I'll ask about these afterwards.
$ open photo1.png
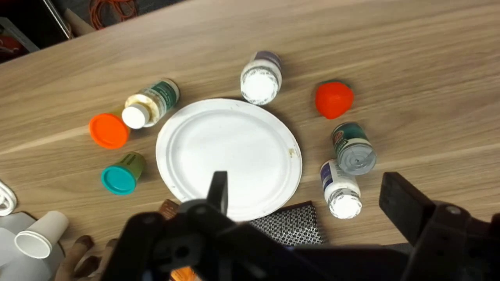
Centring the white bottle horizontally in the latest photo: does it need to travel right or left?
left
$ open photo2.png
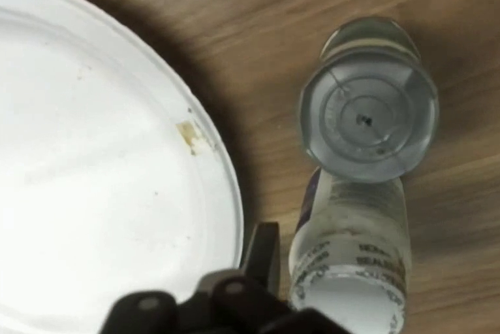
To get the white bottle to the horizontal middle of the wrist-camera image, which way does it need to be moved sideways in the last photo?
left
